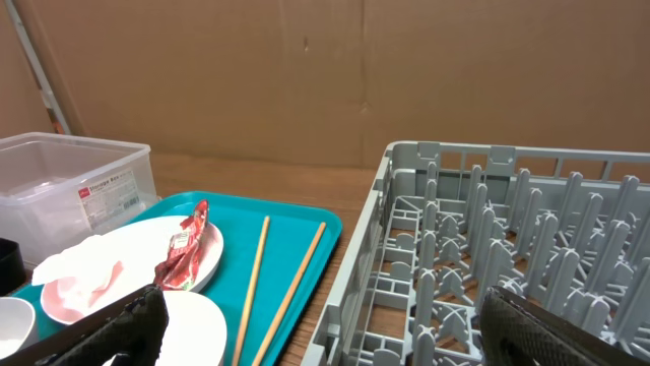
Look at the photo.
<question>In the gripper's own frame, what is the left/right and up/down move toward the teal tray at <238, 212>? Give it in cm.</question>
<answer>The sideways and vertical offset from the gripper's axis to the teal tray at <238, 212> is 13.0 cm to the left and 18.0 cm down.</answer>
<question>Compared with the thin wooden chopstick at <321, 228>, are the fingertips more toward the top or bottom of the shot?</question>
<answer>The fingertips are nearer the bottom of the shot than the thin wooden chopstick at <321, 228>.</answer>
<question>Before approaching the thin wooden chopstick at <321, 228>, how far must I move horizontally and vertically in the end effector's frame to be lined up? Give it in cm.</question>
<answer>Shift 0.3 cm to the left and 16.9 cm down.</answer>
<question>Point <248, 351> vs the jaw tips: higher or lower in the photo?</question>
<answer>Point <248, 351> is lower in the photo.</answer>
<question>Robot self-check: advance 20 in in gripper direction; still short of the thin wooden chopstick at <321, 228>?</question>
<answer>nope</answer>
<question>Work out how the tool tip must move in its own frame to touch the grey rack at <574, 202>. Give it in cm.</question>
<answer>Measured from the fingertips in the end effector's frame, the grey rack at <574, 202> lies 30.3 cm to the right, 11.6 cm down and 27.9 cm forward.</answer>
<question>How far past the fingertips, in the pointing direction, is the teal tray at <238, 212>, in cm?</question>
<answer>That'd be 36.3 cm.</answer>
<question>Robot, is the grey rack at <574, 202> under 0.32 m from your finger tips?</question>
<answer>nope</answer>
